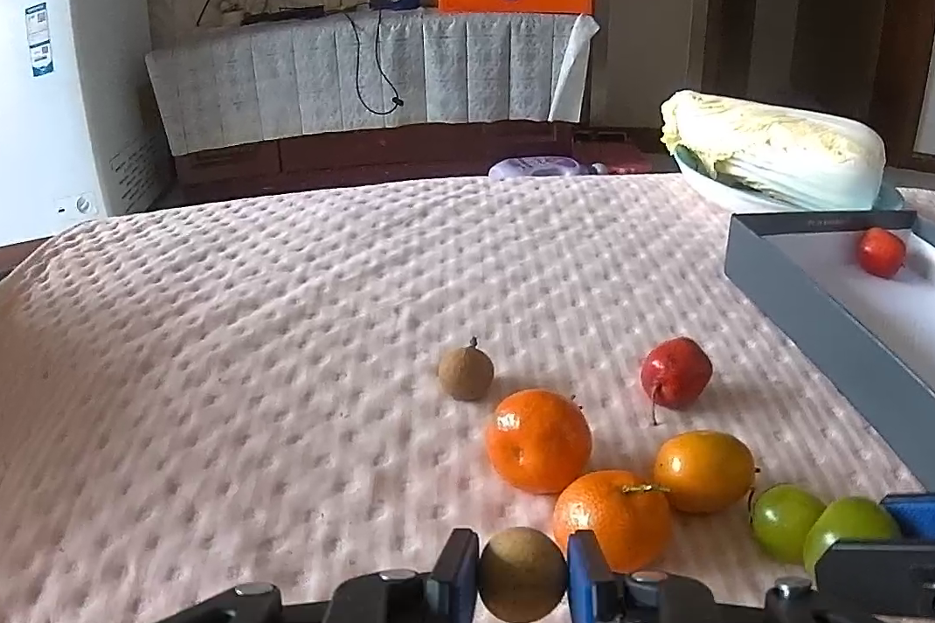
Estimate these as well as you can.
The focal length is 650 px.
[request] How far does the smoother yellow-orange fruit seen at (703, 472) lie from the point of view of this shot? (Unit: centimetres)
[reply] 23 centimetres from the camera.
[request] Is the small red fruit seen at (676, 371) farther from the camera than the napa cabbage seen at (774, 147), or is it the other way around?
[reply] That's the napa cabbage.
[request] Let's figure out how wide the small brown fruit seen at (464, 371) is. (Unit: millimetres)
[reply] Around 26 millimetres across.
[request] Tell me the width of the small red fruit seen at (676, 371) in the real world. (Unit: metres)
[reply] Around 0.03 metres across.
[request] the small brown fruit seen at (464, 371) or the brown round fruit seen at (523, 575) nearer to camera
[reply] That's the brown round fruit.
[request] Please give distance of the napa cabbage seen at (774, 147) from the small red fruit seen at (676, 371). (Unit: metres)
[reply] 0.30 metres
